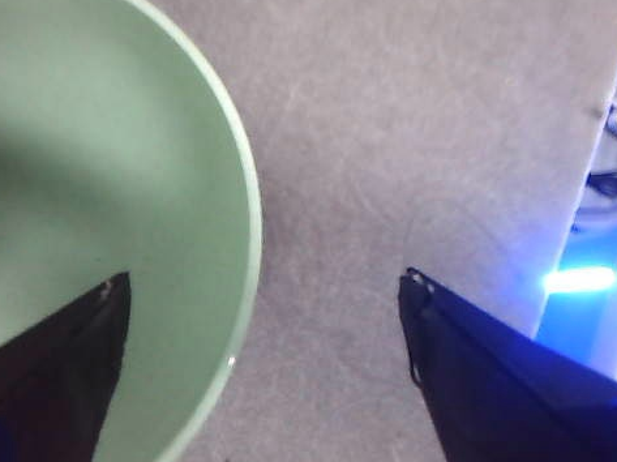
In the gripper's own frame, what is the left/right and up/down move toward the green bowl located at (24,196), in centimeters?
left by 9.7 / down by 2.1

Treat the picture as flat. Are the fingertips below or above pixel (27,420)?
above

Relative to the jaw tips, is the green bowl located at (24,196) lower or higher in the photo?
higher

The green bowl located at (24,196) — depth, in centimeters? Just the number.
23.8

